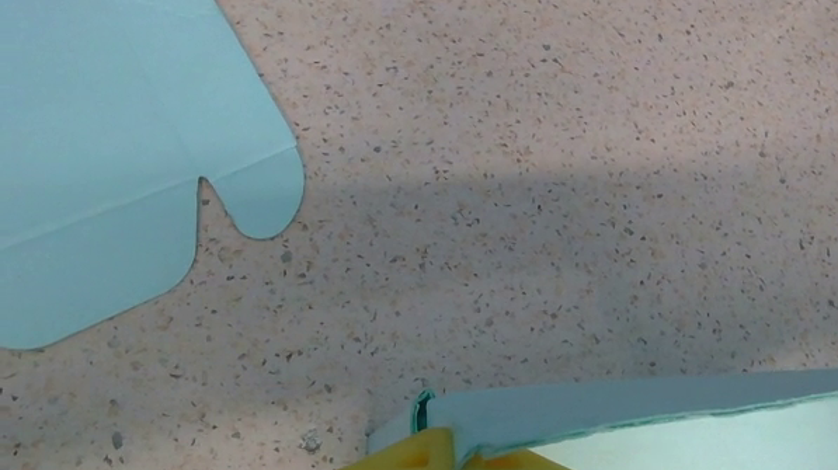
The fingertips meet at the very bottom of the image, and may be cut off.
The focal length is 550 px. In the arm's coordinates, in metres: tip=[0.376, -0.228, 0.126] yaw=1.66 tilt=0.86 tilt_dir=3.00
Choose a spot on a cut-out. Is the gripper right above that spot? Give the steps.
Cut-out: pixel (98, 124)
Spot straight below the gripper: (376, 465)
Gap right in the image ≈ -0.117 m
Gap up in the image ≈ 0.126 m
Image right, in the arm's axes = (cos(yaw), sin(yaw)) = (cos(1.66), sin(1.66)) = (-0.089, 0.996)
Image up, in the arm's axes = (-sin(yaw), cos(yaw)) = (-0.996, -0.089)
Move = gap right × image right + gap up × image up = -0.117 × (-0.089, 0.996) + 0.126 × (-0.996, -0.089) = (-0.115, -0.128) m
New position = tip + move = (0.376, -0.228) + (-0.115, -0.128) = (0.261, -0.356) m
Length of the move = √((-0.115)² + (-0.128)²) = 0.172 m
Lined up (within 0.02 m)? 0.172 ≥ 0.02, so no
